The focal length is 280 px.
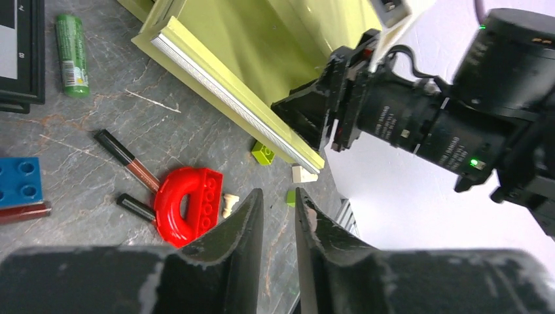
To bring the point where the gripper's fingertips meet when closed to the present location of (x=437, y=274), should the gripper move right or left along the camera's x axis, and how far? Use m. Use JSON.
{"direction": "right", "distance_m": 0.020}

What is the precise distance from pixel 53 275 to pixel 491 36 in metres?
0.23

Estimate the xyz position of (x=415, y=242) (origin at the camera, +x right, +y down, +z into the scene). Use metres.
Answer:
(0.351, 0.222, 0.738)

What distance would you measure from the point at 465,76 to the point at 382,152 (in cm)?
48.4

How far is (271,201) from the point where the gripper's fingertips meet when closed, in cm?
33.8

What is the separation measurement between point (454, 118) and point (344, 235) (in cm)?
18.0

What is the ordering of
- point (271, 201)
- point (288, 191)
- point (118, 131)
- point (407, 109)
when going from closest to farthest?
point (407, 109), point (118, 131), point (271, 201), point (288, 191)

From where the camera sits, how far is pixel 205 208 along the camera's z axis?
0.34 meters

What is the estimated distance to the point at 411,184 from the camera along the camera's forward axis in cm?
66.9

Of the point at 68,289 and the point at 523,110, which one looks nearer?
the point at 68,289

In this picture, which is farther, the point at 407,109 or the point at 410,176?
the point at 410,176

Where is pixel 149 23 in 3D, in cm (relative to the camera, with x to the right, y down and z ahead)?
(-9.9, -10.1, 20.9)

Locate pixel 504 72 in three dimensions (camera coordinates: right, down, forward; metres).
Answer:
(0.139, -0.053, 0.174)

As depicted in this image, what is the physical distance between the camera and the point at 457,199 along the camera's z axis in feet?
2.08

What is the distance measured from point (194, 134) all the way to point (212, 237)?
29.9 centimetres

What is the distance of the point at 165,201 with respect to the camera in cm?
29.8

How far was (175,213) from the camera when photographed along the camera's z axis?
0.996 feet

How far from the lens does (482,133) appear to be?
0.677 ft

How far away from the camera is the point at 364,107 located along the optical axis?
0.794ft

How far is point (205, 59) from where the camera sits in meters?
0.21

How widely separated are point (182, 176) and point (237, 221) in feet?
0.79

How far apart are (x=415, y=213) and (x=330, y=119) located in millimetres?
556

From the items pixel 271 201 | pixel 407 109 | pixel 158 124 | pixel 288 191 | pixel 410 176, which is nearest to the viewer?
pixel 407 109

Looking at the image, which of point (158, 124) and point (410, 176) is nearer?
point (158, 124)

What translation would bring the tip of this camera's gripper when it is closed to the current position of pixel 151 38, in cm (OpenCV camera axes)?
(-9.0, -10.2, 4.8)

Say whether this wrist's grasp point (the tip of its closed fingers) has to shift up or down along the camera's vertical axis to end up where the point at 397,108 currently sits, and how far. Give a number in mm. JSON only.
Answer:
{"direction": "up", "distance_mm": 59}

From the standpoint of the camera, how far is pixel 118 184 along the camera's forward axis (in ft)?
0.91
